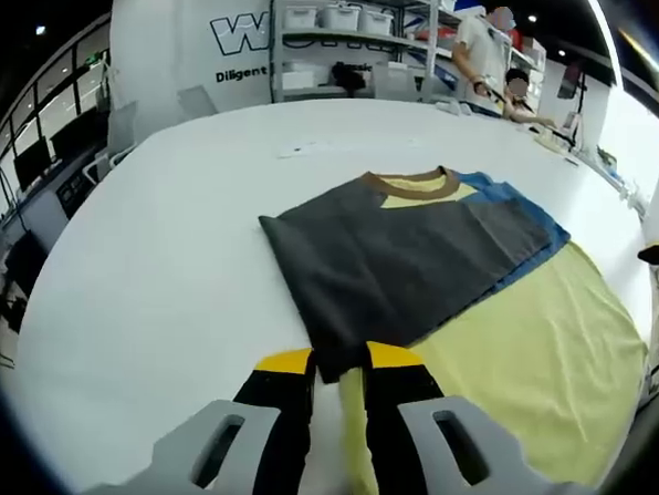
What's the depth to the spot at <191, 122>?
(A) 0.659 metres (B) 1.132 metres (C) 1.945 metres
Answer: A
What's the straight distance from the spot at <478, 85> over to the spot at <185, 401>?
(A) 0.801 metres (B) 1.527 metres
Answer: B
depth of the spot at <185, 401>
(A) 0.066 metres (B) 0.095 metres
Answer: B
